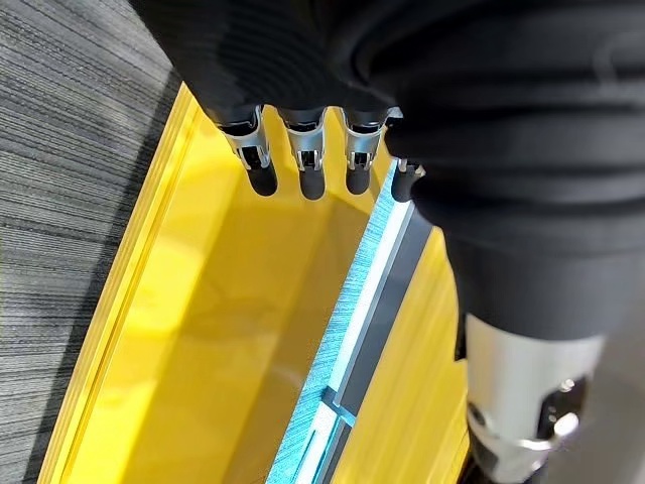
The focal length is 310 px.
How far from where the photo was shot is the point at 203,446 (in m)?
0.442

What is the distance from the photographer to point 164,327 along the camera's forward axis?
34.5 centimetres

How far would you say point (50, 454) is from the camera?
1.044 feet

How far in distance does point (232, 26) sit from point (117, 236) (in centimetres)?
45.3

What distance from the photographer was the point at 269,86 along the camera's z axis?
0.267 feet

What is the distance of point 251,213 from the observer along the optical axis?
381 millimetres

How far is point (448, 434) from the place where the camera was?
4.70 inches

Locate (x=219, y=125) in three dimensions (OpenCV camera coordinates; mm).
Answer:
(-40, -49, 115)

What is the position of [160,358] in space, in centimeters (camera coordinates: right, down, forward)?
(-18.8, 10.9, 35.2)

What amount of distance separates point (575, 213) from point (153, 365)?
15.74 inches

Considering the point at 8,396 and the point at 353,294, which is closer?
the point at 8,396

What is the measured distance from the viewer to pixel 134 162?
1.376ft

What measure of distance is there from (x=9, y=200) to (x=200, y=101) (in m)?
0.393

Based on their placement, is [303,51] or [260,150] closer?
[303,51]

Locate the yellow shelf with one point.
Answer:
(222, 332)

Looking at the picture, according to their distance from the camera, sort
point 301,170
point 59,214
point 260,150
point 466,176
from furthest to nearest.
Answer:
1. point 59,214
2. point 301,170
3. point 260,150
4. point 466,176

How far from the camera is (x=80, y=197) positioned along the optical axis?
1.266 ft

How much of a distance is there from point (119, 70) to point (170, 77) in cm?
6.2
